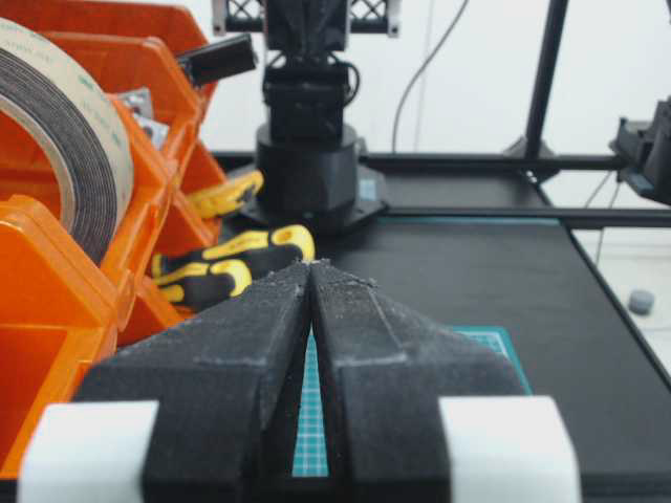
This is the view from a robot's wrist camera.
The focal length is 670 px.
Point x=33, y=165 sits 29.6 cm from the camera.
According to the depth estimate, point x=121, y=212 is 25.1 cm from the camera.
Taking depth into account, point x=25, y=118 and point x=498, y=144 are 156.2 cm apart.
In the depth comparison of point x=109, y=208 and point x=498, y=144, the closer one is point x=109, y=208.
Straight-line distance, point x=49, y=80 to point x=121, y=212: 5.5 cm.
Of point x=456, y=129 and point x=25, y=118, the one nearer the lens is point x=25, y=118.
